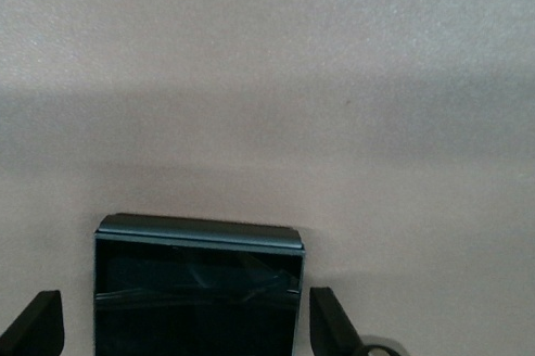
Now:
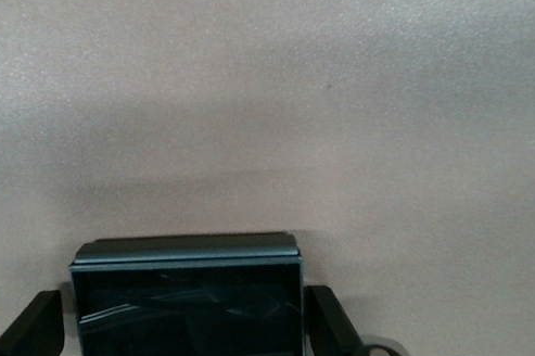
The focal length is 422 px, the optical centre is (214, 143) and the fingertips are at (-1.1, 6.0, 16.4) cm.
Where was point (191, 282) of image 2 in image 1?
[204, 262]
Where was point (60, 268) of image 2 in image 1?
[79, 235]
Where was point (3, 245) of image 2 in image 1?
[30, 207]
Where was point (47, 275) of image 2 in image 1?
[67, 240]
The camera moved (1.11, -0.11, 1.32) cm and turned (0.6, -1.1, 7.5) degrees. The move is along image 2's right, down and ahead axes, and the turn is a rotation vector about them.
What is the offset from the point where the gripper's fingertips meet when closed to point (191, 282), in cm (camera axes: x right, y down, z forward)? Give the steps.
Same point in image 1: (204, 262)
Lens distortion: small
Corrected for the turn = (204, 262) rotated by (-0.6, 1.1, -7.5) degrees = (228, 267)
Disparity in x = 228 − 191 = 37 px
Pixels from centre = 228 − 214 = 14 px
Depth = (focal length × move right − pixels from centre × move ahead) ÷ disparity = (422 × 1.11 − 14 × 1.32) ÷ 37 = (468.42 − 18.48) ÷ 37 = 449.94 ÷ 37 = 12.2 cm
Right of the camera = (x − centre x) × depth ÷ focal length = (191 − 214) × 12.2 ÷ 422 = -0.7 cm
Down from the camera = (y − centre y) × depth ÷ focal length = (282 − 143) × 12.2 ÷ 422 = 4.0 cm
From the fingertips = (right, down, depth) − fingertips = (-0.7, 4.0, 12.2) − (-1.1, 6.0, 16.4) = (0.4, -2.0, -4.2) cm
Is that point where the fingertips would close? no
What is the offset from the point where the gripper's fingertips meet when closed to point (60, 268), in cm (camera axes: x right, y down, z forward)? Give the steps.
Same point in image 1: (79, 235)
Lens distortion: small
Corrected for the turn = (79, 235) rotated by (-0.6, 1.1, -7.5) degrees = (101, 255)
Disparity in x = 101 − 60 = 41 px
Pixels from centre = 101 − 214 = -113 px
Depth = (focal length × move right − pixels from centre × move ahead) ÷ disparity = (422 × 1.11 − (-113) × 1.32) ÷ 41 = (468.42 − (-149.16)) ÷ 41 = 617.58 ÷ 41 = 15.1 cm
Right of the camera = (x − centre x) × depth ÷ focal length = (60 − 214) × 15.1 ÷ 422 = -5.5 cm
Down from the camera = (y − centre y) × depth ÷ focal length = (268 − 143) × 15.1 ÷ 422 = 4.5 cm
From the fingertips = (right, down, depth) − fingertips = (-5.5, 4.5, 15.1) − (-1.1, 6.0, 16.4) = (-4.4, -1.5, -1.3) cm
Is that point where the fingertips would close? maybe
